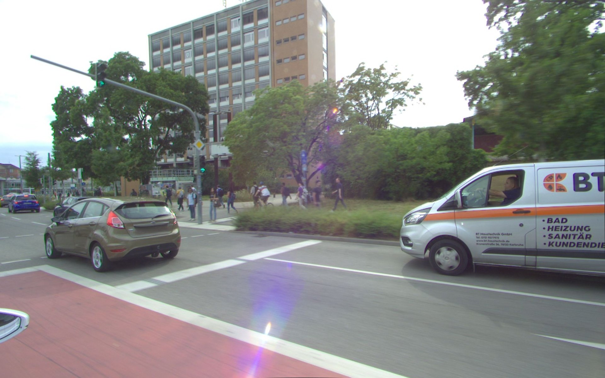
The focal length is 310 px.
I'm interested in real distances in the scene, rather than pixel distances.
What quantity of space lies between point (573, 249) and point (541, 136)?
3.83 m

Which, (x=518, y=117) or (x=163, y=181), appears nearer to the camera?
(x=518, y=117)

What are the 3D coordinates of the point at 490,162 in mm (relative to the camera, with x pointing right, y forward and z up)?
(14757, 24369, 2432)

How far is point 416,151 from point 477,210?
48.5 feet

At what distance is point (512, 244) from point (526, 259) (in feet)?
0.95

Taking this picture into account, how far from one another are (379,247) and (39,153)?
49.8 m

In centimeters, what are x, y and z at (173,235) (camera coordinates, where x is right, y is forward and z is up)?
(-271, 647, -81)

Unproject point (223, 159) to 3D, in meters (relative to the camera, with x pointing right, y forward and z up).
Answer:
(-17.54, 68.50, 7.46)

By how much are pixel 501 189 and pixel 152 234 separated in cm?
646

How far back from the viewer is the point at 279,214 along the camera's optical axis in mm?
11229

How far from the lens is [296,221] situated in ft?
35.5

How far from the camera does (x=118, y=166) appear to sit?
19443 millimetres

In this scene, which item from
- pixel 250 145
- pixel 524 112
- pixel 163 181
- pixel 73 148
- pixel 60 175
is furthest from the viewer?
pixel 73 148

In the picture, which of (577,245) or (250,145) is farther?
(250,145)

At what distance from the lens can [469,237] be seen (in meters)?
5.39

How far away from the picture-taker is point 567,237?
184 inches

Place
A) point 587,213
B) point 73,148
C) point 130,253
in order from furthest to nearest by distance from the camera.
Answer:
point 73,148 > point 130,253 > point 587,213

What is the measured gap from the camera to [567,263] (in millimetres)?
4726

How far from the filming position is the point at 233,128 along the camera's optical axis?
18106mm

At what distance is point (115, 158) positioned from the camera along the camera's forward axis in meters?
19.3

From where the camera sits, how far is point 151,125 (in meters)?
42.6

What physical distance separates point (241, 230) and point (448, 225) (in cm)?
837

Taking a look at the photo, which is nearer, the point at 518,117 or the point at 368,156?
the point at 518,117
